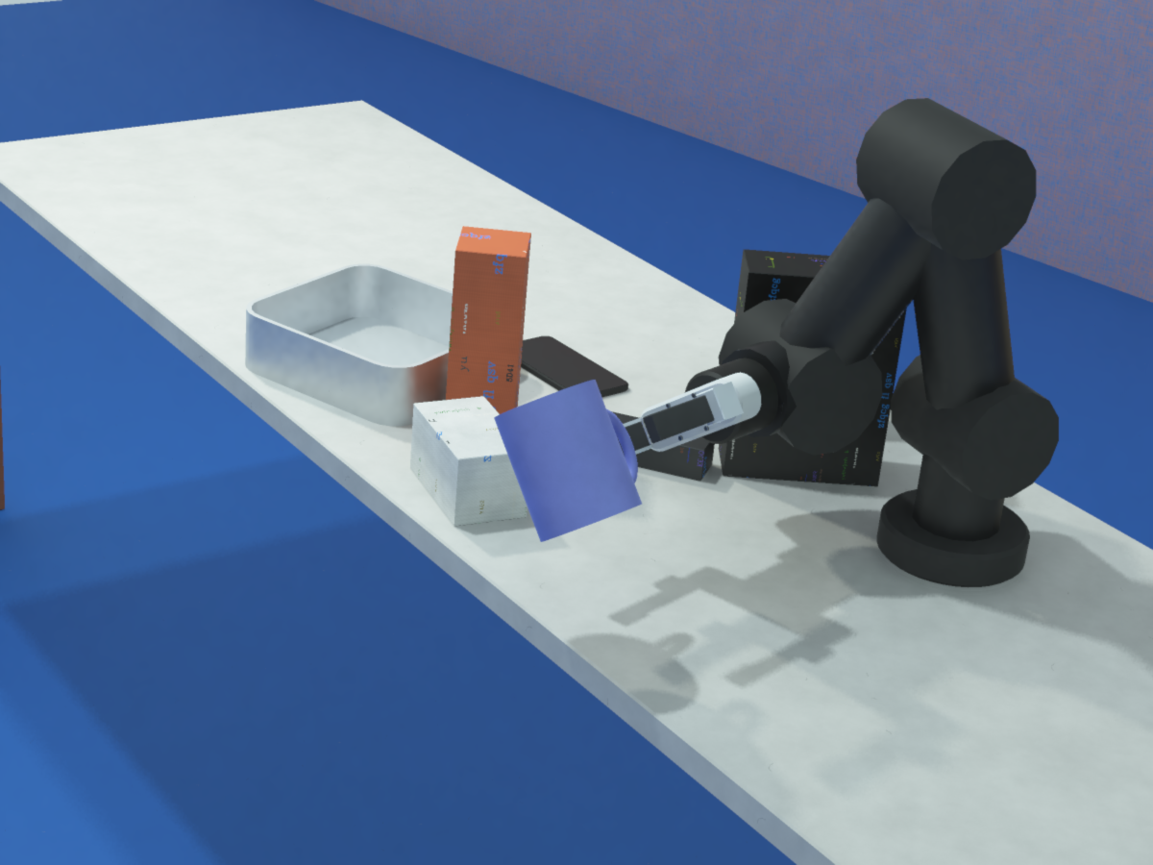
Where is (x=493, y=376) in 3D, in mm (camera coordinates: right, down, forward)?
(-83, -56, 2173)

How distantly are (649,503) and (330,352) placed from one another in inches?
14.86

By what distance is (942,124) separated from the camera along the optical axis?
1.843 meters

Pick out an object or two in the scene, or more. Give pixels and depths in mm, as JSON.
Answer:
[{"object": "bin", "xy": [359, 325], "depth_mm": 2444}, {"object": "mug", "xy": [570, 459], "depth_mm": 1760}]

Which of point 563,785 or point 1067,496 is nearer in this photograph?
point 563,785

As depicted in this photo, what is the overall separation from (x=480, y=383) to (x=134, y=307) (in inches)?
20.93

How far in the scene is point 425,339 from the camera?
2423 millimetres

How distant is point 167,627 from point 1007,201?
1.861 m

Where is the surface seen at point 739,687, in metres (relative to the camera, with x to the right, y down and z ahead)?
(0.137, 0.215, 1.822)

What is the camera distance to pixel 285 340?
2.266 metres

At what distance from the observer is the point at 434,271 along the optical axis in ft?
8.598

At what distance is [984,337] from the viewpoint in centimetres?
192.0

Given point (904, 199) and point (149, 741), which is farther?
point (149, 741)

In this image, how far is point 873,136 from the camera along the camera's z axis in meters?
1.882

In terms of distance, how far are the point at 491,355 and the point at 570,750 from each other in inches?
43.32

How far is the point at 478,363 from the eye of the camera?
7.113 feet

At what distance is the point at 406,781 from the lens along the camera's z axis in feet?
9.897
